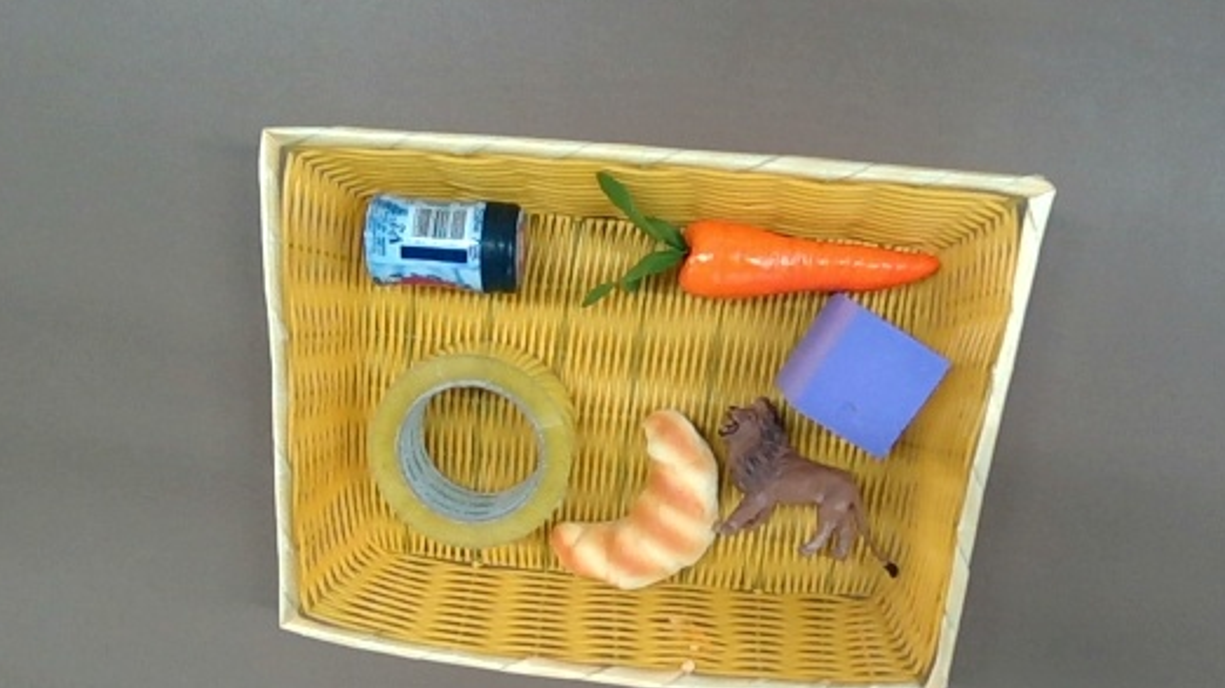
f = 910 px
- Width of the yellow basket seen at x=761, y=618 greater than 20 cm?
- yes
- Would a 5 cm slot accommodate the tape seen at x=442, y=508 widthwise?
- no
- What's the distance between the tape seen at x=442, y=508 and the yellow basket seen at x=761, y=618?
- 20.3 cm
